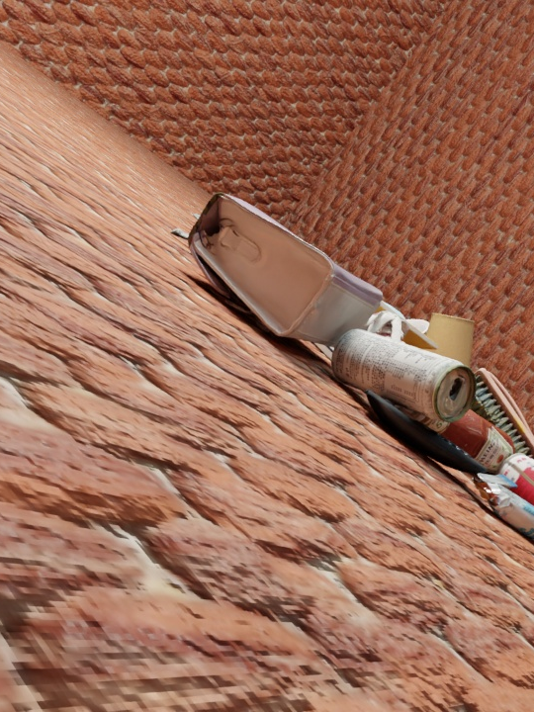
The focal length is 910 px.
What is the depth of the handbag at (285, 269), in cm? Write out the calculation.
Opposite edges: (198, 217), (364, 328)
Physical size across the line of sight: about 19.9 cm
Size in pixels = sqrt((364 - 198)^2 + (328 - 217)^2) = 200 px
Depth = focal length * physical size / size in pixels = 910 * 19.9 / 200 = 90.5 cm
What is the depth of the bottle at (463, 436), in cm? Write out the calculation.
Opposite edges: (425, 420), (498, 471)
Physical size across the line of sight: about 9.5 cm
Size in pixels = sqrt((498 - 425)^2 + (471 - 420)^2) = 89 px
Depth = focal length * physical size / size in pixels = 910 * 9.5 / 89 = 97.1 cm
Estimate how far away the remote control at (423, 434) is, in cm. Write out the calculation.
Opposite edges: (365, 393), (486, 472)
Physical size across the line of sight: about 13.4 cm
Size in pixels = sqrt((486 - 365)^2 + (472 - 393)^2) = 145 px
Depth = focal length * physical size / size in pixels = 910 * 13.4 / 145 = 84.1 cm
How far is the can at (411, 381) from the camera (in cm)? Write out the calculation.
Opposite edges: (332, 351), (471, 400)
Physical size across the line of sight: about 14.1 cm
Size in pixels = sqrt((471 - 332)^2 + (400 - 351)^2) = 147 px
Depth = focal length * physical size / size in pixels = 910 * 14.1 / 147 = 87.3 cm
